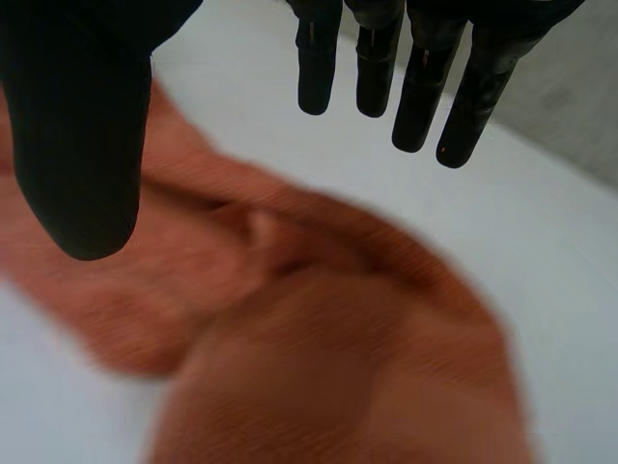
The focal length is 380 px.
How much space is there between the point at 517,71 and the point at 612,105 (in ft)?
0.446

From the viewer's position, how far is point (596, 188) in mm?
549

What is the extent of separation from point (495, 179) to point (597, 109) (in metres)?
0.217

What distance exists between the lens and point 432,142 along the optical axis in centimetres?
48.7

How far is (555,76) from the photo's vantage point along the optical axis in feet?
1.806

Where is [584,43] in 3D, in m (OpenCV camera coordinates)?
(0.382, -0.253, 0.516)

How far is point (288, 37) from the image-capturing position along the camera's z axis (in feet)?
2.079

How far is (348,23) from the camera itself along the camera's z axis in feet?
2.372

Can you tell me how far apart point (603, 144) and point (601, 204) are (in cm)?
10.1

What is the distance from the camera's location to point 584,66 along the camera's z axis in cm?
52.5

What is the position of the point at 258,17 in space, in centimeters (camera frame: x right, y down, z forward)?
(-8.2, -36.4, 65.2)

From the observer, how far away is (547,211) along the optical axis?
45.1 cm

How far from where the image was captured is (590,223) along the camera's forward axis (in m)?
0.459

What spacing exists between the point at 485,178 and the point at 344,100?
0.680ft

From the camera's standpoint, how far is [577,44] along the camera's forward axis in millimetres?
521

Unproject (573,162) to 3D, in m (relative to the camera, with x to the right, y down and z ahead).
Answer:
(0.410, -0.101, 0.577)
